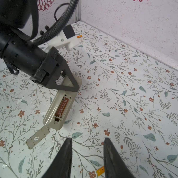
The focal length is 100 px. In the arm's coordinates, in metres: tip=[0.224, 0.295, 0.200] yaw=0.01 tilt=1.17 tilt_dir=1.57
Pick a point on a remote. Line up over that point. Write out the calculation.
Remote: at (53, 118)
Going straight down, the gripper lands at: (85, 163)
Offset right in the picture: about -0.073 m
Offset up in the picture: about 0.071 m
Picture right, in the arm's axes = (cos(yaw), sin(yaw)) = (cos(0.01), sin(0.01)) = (1.000, 0.010)
Picture up, in the arm's axes = (-sin(yaw), cos(yaw)) = (-0.010, 1.000)
Move = offset right * picture right + offset up * picture up = -0.073 * (1.000, 0.010) + 0.071 * (-0.010, 1.000) = (-0.074, 0.070) m
New position = tip + move = (0.224, 0.295) + (-0.074, 0.070) = (0.150, 0.365) m
Length of the move = sqrt((-0.074)^2 + 0.070^2) = 0.102 m
Lined up to begin with (within 0.02 m)? 0.102 >= 0.02, so no
